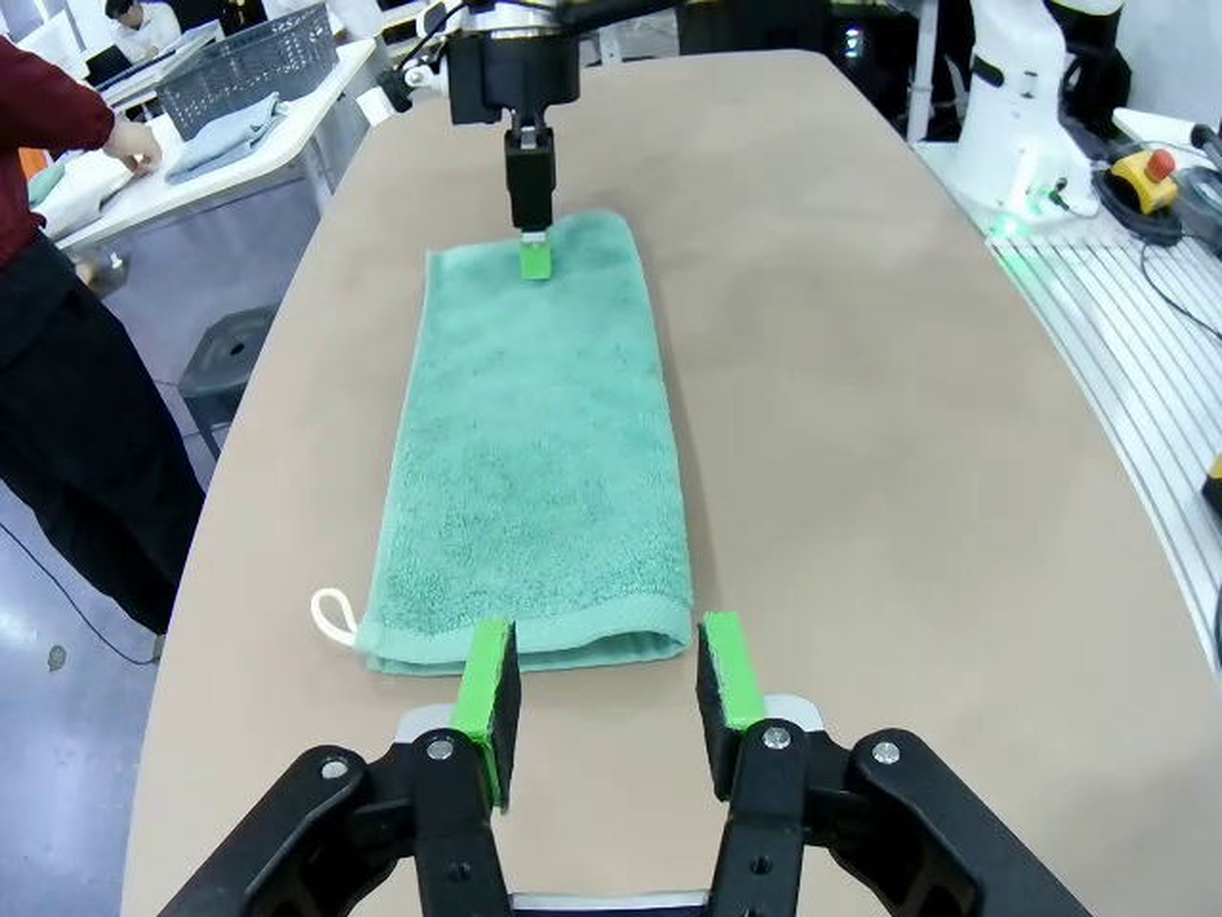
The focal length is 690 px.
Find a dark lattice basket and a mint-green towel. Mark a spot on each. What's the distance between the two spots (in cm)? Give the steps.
Dark lattice basket: pixel (251, 65), depth ≈ 89.5 cm
Mint-green towel: pixel (537, 449), depth ≈ 40.7 cm
Offset in the image plane ≈ 85.0 cm
Depth offset = 89.5 − 40.7 = 48.8 cm
Straight-line distance = √(offset in the image plane² + depth offset²) = √(85.0² + 48.8²) = 98.0 cm
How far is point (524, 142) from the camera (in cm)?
41.5
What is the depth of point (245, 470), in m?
0.435
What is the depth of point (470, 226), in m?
0.581
